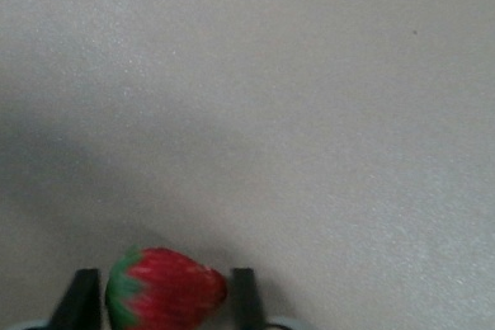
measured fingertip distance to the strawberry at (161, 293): 2.8 cm.
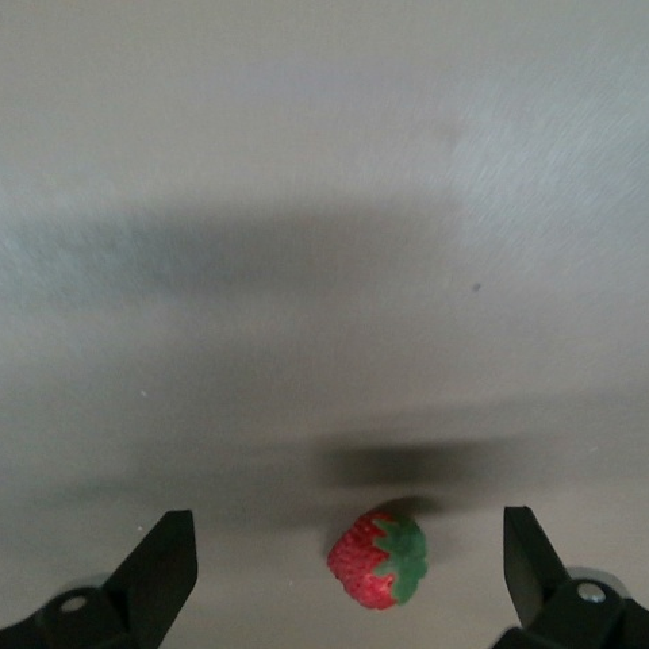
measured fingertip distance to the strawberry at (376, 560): 2.6 cm.
